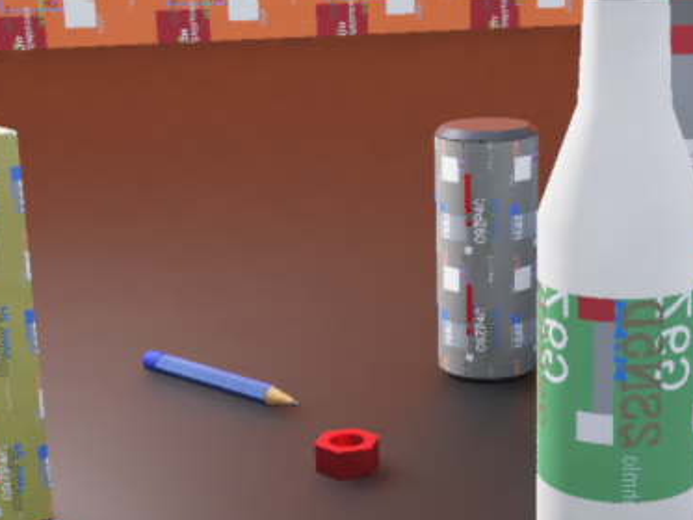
Looking at this photo, would you say the bottle located at (621,307) is nearer to the camera than the point at (56,385)? Reply YES or NO.
YES.

What's the range from the camera to the nut located at (348,454), in centimetres?
63.1

hey which is further back, the point at (498,307) or the point at (43,337)
point at (43,337)

Do you think the pencil located at (216,379) or the point at (640,119) is closer to the camera?
point at (640,119)

Let me know the depth of the point at (515,231). Answer in centimetres.
72.9

Where along the depth axis is the point at (517,333), counting from the camera, in centimetres?
74.3

